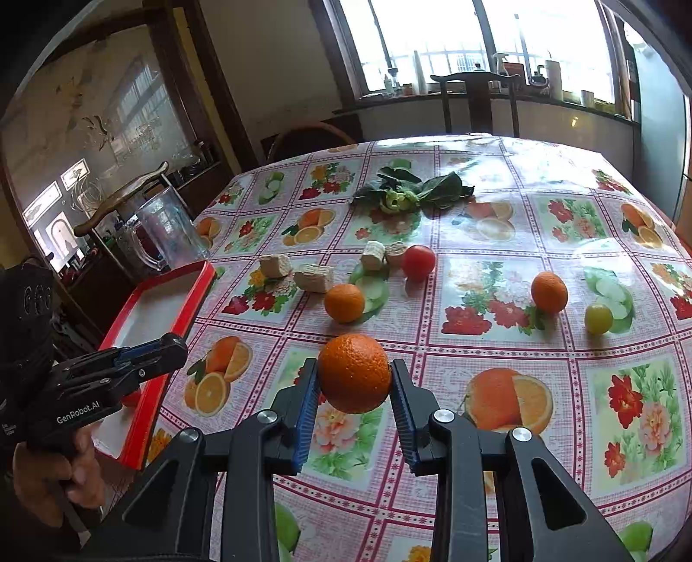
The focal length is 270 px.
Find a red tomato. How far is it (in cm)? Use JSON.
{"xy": [418, 261], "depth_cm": 23.4}
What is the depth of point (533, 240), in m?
0.24
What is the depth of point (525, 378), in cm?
15.1
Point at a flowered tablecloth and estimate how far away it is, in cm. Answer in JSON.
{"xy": [497, 346], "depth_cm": 17.7}
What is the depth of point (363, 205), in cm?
37.3
